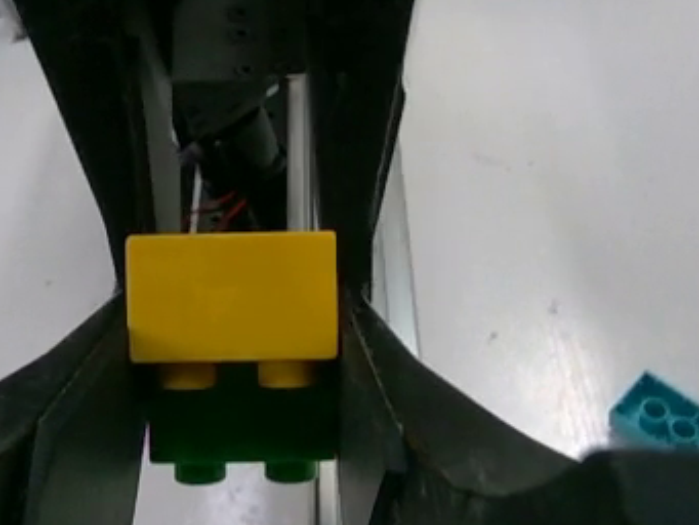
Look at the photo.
Which is nearest the camera out of the teal lego near [675, 419] and the green lego near [244, 433]? the green lego
How far is the teal lego near [675, 419] away from the green lego near [244, 433] (cm)? 35.2 centimetres
dist the point at [673, 42] to the point at [148, 33] (cm)? 54.7 centimetres
Estimate the distance between the camera and the point at [183, 251]. Answer in cm. 12.0 centimetres
the depth at the point at [673, 42] (cm)? 60.9 centimetres
How far into the scene is the point at [316, 378], counting from the camera (cm)? 12.8 centimetres
What distance separates the point at [367, 68] from the camera (cm)? 14.1 centimetres
